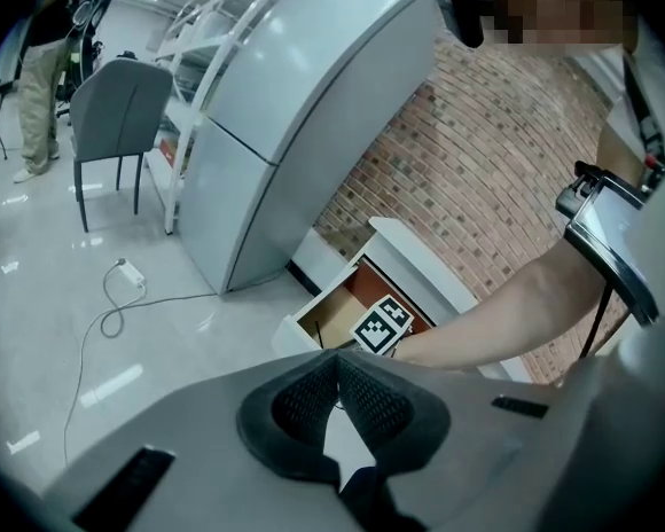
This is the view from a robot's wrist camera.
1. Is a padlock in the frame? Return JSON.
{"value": false}
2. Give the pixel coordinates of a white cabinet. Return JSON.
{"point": [280, 123]}
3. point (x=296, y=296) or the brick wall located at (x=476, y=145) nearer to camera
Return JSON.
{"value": "brick wall located at (x=476, y=145)"}
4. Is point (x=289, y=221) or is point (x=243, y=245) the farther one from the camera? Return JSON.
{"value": "point (x=289, y=221)"}
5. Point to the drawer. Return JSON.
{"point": [339, 306]}
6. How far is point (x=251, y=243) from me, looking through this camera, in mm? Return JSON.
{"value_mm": 696}
